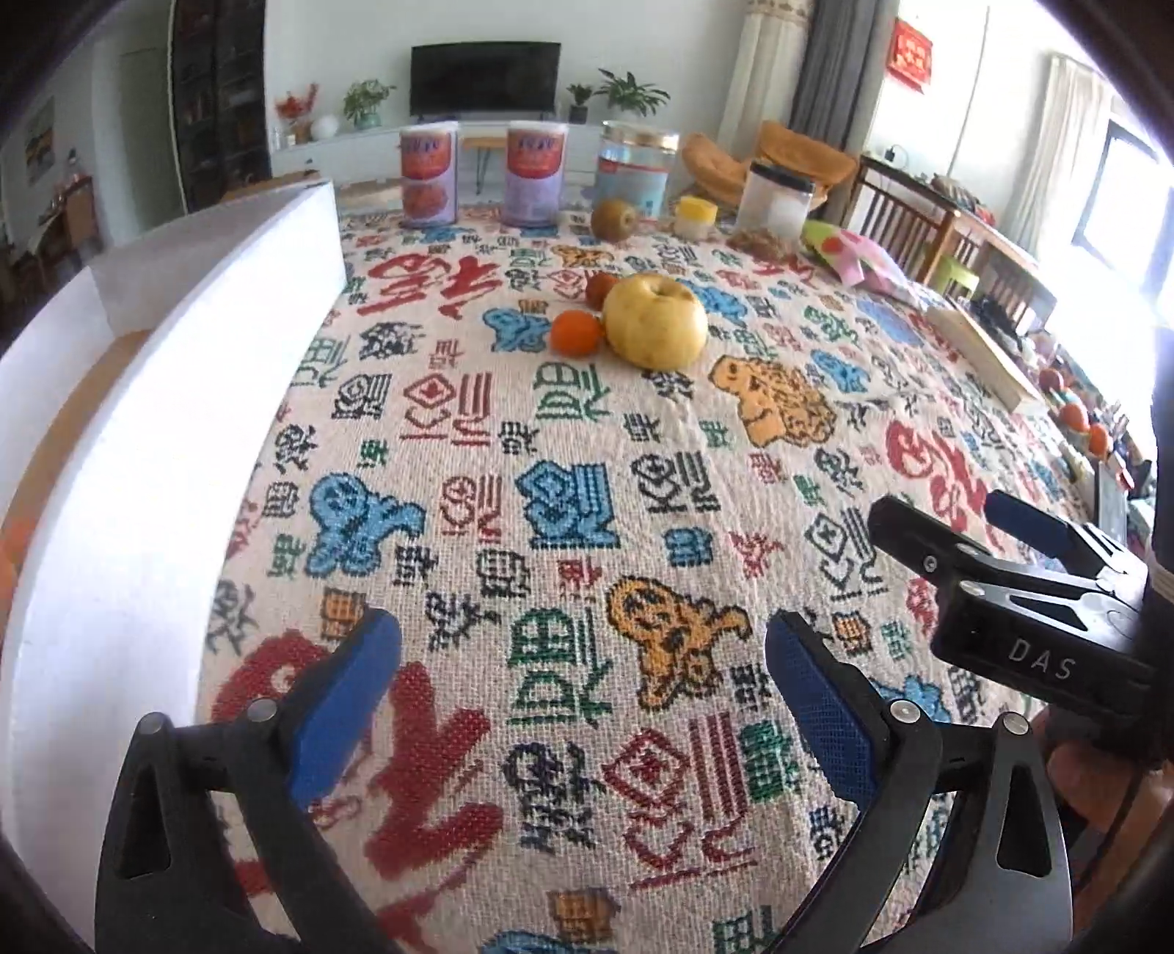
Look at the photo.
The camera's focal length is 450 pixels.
Let's figure out how wide the small orange near (577, 332) is. Answer in centimetres. Say it as you would aloud. Three centimetres.
What's the distance from my viewpoint to the small yellow cup near (695, 215) (centimetres)? Say it as you would aloud. Forty-four centimetres.
From the camera's point of view, is the black-lidded jar near (778, 199) or the small orange near (577, 332) farther away? The black-lidded jar.
Between the small orange near (577, 332) and the black-lidded jar near (778, 199), how far is it (centimetres)? Say it as you would aloud. Thirty-seven centimetres.
closest to cam between the yellow apple near (655, 321) and the brown kiwi near (615, 219)? The yellow apple.
